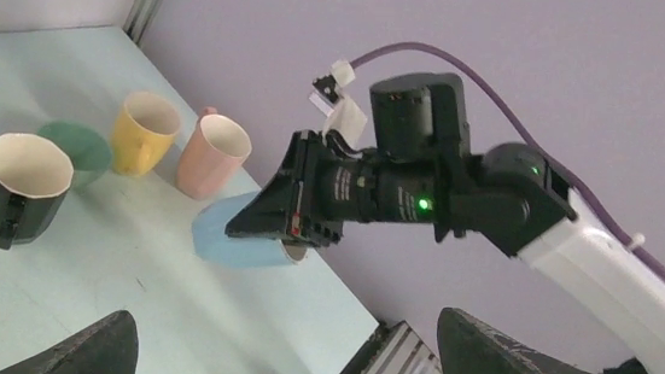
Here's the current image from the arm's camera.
left or right from the jaws to the light blue cup ... left
the light blue cup forward distance from tips along the approach axis (cm) ... 25.7
